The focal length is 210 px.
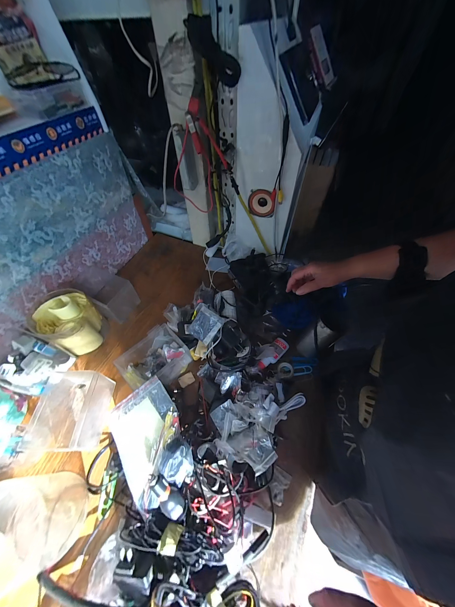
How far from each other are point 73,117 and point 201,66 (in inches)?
12.28

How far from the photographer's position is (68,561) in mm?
347

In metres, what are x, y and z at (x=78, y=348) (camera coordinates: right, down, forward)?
(-0.367, 0.110, 0.517)

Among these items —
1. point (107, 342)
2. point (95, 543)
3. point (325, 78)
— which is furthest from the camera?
point (325, 78)

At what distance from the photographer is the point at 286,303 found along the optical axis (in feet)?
1.75

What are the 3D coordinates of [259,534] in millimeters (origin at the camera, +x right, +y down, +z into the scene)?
(54, 388, 352)

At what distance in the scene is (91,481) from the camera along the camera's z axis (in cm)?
40.0

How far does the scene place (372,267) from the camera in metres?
0.39

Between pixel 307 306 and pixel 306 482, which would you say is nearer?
pixel 306 482

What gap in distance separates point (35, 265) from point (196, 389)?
1.527ft

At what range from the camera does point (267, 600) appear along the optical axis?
0.31 meters

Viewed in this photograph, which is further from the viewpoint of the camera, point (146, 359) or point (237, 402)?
point (146, 359)

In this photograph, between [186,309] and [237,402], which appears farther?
[186,309]

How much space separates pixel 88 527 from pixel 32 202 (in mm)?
631

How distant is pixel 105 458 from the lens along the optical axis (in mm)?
421

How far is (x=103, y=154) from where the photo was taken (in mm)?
544

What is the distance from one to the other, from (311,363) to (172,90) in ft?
2.23

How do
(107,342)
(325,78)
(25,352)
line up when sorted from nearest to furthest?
(25,352) < (107,342) < (325,78)

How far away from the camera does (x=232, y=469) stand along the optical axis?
374mm

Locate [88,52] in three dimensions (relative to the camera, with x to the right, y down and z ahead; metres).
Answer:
(-0.853, -1.538, 1.285)

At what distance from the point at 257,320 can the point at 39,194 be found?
0.57 metres

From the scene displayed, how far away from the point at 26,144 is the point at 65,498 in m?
0.67

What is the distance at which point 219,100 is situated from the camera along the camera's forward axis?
0.45 metres
